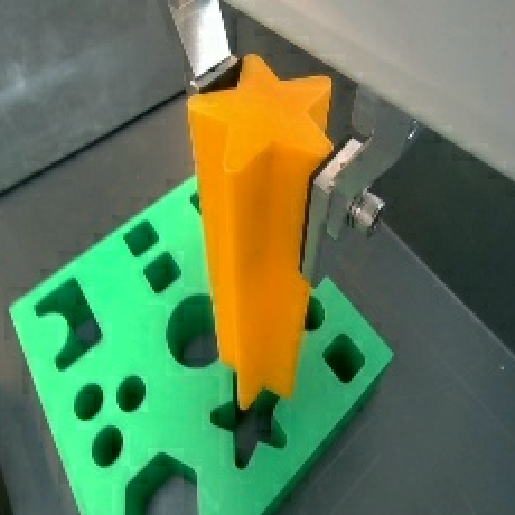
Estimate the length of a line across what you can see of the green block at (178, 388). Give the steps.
Actual span ≈ 23.7 cm
Opposite edges: (61, 271), (282, 493)
Span in pixels = √((282 - 61)² + (493 - 271)²) = 313 px
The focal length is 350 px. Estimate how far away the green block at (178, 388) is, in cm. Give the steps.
Depth = focal length × actual span / span in pixels = 350 × 23.7 / 313 = 26.5 cm
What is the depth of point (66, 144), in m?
0.451
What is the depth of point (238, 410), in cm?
30.4
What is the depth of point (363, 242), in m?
0.386
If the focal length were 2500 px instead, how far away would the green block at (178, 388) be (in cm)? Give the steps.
Depth = focal length × actual span / span in pixels = 2500 × 23.7 / 313 = 189.3 cm
